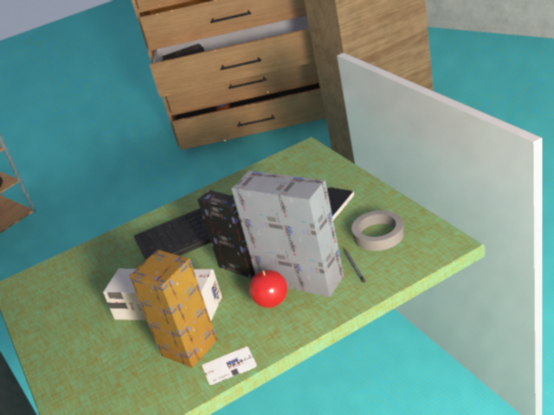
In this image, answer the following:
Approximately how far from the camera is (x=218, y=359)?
4.225ft

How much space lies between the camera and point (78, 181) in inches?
129.41

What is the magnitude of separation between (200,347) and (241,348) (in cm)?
7.3

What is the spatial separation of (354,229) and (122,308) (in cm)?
48.4

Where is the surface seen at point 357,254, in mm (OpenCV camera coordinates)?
(161, 94, 1452)

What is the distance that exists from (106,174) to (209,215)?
197.9 centimetres

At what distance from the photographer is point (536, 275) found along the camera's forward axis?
150.9 centimetres

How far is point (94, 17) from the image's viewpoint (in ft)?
17.471

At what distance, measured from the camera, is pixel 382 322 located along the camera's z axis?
7.116 ft

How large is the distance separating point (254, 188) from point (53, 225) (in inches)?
75.64

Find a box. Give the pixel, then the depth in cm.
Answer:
(290, 229), 131.0 cm

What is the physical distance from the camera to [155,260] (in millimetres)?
1240

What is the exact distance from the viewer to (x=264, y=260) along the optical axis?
139.7cm

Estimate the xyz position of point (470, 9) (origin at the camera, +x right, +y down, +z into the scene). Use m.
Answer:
(0.984, -1.006, 3.724)

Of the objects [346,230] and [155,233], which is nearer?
[346,230]

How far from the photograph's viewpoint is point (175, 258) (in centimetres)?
123.2

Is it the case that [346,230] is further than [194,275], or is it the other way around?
[346,230]

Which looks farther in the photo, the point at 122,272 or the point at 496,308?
the point at 496,308
